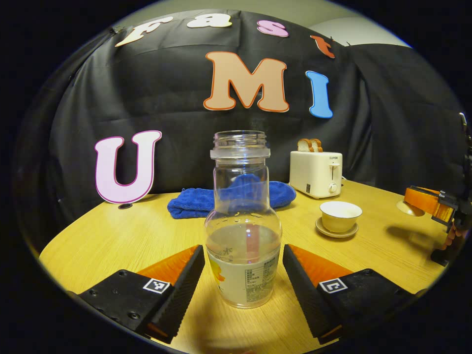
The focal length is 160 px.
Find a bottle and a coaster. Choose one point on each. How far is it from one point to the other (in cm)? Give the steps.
Bottle: pixel (243, 226), depth ≈ 9.6 cm
Coaster: pixel (339, 235), depth ≈ 21.9 cm
Difference in the image plane ≈ 18.0 cm
Depth difference = 21.9 - 9.6 = 12.3 cm
Total distance = sqrt(difference in the image plane^2 + depth difference^2) = sqrt(18.0^2 + 12.3^2) = 21.8 cm
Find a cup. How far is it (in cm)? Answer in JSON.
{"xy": [341, 213], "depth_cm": 25.6}
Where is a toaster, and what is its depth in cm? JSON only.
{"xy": [315, 166], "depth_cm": 46.1}
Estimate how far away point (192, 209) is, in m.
0.365
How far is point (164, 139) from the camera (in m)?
0.527
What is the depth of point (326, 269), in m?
0.088
